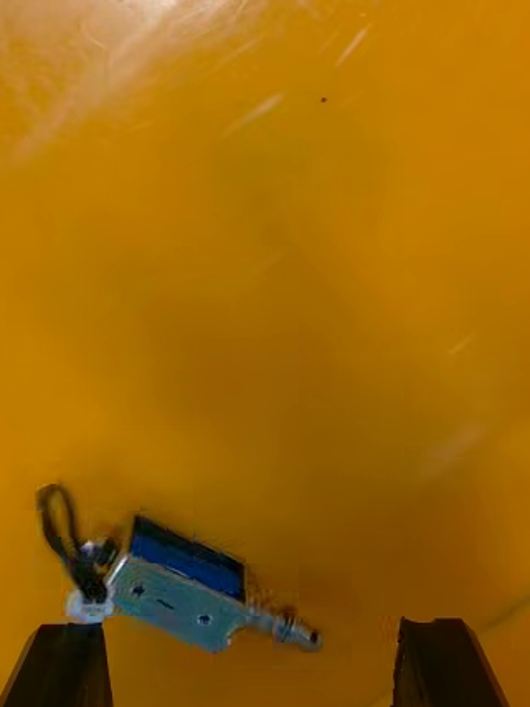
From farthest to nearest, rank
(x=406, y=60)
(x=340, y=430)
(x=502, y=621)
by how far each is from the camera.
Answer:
1. (x=502, y=621)
2. (x=340, y=430)
3. (x=406, y=60)

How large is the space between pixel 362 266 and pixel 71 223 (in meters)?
0.057

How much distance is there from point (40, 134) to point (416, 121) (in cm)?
7.0

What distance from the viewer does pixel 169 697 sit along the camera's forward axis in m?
0.163

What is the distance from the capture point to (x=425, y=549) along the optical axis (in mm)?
154

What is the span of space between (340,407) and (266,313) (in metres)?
0.027

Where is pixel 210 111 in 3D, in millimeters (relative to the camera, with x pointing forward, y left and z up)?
(117, 10, 44)

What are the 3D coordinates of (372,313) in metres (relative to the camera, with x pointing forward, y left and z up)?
(0.133, -0.022, 0.008)

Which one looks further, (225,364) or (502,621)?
(502,621)

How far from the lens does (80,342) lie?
13.0 centimetres

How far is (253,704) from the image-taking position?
166 mm

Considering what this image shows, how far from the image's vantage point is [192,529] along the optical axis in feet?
0.482

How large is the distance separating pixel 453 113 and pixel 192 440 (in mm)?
84

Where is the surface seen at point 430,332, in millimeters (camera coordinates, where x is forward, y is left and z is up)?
(136, -34, 4)

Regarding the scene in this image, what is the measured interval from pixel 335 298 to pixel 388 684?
0.338 ft

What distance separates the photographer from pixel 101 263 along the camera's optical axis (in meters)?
0.125

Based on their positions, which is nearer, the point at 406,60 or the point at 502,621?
the point at 406,60

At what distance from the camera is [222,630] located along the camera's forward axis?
13.9 centimetres

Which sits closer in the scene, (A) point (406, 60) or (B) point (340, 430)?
(A) point (406, 60)

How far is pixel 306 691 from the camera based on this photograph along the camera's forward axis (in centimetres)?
16.6

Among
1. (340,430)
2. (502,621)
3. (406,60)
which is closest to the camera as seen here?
(406,60)

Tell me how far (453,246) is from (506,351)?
26mm

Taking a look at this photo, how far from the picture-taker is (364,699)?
168 mm
